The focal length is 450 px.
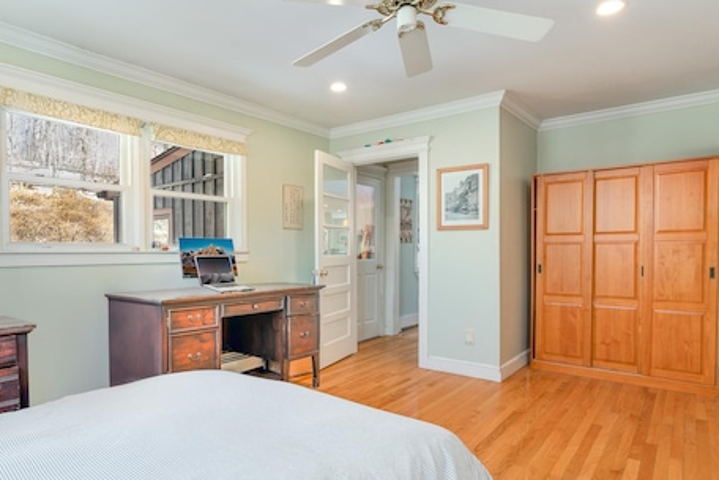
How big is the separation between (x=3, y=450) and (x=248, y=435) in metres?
0.60

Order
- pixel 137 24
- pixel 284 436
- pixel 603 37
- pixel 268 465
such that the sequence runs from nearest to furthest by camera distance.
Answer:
1. pixel 268 465
2. pixel 284 436
3. pixel 137 24
4. pixel 603 37

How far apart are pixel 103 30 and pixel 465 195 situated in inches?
119

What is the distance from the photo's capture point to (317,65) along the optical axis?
126 inches

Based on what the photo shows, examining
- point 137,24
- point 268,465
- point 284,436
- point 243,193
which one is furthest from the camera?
point 243,193

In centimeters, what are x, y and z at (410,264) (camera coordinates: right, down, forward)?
(72, 37, 676)

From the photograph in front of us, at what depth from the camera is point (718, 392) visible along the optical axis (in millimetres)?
3732

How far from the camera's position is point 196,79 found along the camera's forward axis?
3.35 m

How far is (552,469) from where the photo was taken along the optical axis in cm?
243

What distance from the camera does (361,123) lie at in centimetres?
474

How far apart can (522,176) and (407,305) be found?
276cm

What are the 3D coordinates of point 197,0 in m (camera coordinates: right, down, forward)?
(-0.85, -1.24, 2.32)

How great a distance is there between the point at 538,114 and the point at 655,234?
1.50m

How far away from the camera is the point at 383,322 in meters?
6.11

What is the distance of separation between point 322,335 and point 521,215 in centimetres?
223

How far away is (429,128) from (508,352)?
2179 millimetres

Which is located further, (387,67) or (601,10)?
(387,67)

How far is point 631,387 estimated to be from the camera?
3937 millimetres

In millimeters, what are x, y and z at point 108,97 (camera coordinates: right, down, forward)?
(-1708, -965, 2923)

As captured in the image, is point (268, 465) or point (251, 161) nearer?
point (268, 465)

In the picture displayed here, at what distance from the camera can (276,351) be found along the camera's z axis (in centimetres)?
350

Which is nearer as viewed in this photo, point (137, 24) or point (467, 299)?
point (137, 24)

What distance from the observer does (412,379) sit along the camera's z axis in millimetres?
3998
